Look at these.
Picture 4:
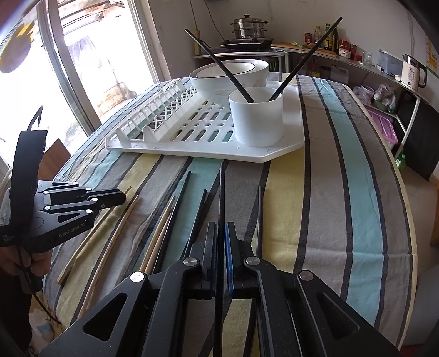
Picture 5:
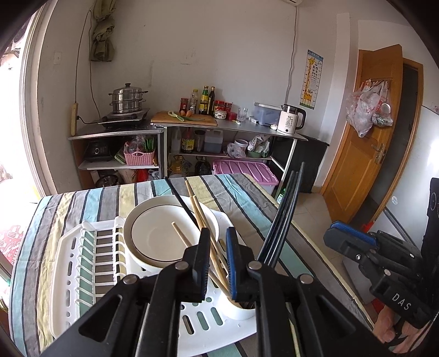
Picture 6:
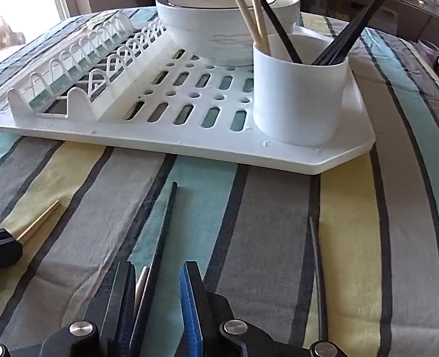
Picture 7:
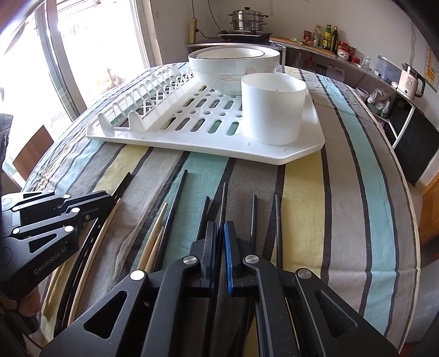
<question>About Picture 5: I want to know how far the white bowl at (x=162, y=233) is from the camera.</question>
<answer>26.6 centimeters</answer>
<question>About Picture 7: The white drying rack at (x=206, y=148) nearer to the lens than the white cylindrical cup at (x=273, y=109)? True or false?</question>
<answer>false</answer>
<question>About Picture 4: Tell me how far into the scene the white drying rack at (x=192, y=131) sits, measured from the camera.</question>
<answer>27.6 centimeters</answer>
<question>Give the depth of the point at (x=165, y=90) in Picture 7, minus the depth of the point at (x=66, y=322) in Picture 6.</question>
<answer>17.2 centimeters</answer>
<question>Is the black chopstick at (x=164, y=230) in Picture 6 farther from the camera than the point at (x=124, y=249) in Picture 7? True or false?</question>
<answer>true</answer>
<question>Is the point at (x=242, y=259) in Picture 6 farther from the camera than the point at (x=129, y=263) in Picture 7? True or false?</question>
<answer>true</answer>
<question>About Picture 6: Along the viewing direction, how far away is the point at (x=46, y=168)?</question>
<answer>20.6 centimeters</answer>
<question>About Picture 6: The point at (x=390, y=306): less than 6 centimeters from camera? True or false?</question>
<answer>false</answer>
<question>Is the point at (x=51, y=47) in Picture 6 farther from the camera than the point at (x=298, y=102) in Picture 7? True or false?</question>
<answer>true</answer>
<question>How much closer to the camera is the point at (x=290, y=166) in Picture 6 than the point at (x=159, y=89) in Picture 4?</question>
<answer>35.7 centimeters</answer>
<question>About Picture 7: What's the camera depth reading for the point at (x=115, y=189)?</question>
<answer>16.4 centimeters</answer>
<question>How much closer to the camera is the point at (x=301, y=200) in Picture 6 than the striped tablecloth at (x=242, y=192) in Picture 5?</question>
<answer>31.1 centimeters</answer>
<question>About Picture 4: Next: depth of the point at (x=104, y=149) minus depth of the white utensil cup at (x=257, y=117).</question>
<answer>14.4 centimeters</answer>
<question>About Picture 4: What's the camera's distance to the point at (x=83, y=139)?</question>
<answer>84.3 centimeters</answer>
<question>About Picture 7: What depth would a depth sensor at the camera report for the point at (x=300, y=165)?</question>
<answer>16.4 centimeters</answer>
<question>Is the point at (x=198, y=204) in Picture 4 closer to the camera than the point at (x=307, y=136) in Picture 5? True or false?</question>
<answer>true</answer>
